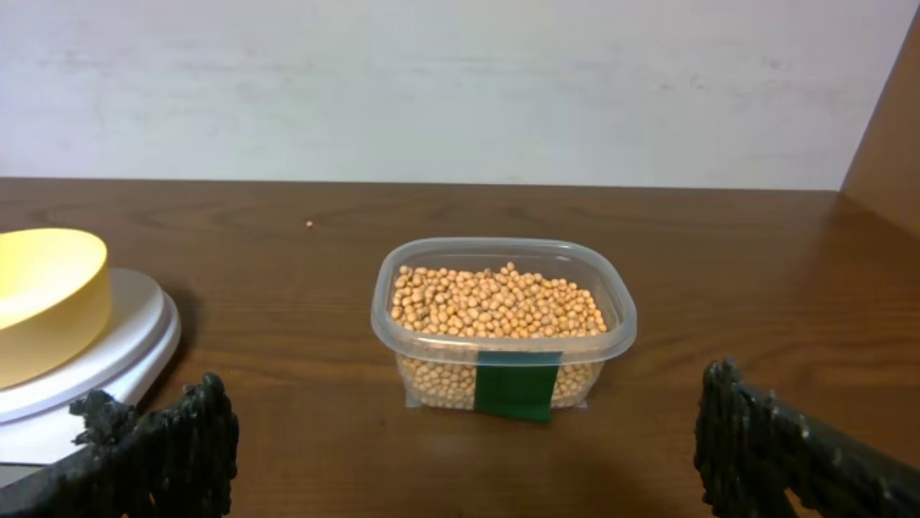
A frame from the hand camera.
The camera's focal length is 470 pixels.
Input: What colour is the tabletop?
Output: Dark brown.
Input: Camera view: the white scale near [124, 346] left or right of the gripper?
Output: Left, no doubt.
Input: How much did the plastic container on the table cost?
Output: I can't tell from the photo.
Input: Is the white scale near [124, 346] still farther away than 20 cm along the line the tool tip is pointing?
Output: No
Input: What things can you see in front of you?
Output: I can see a clear plastic tub of small round beans with green tape on it, a yellow bowl on a white base, a stray bean, and my two black gripper fingers on a wooden table.
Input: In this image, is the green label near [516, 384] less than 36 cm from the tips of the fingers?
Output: Yes
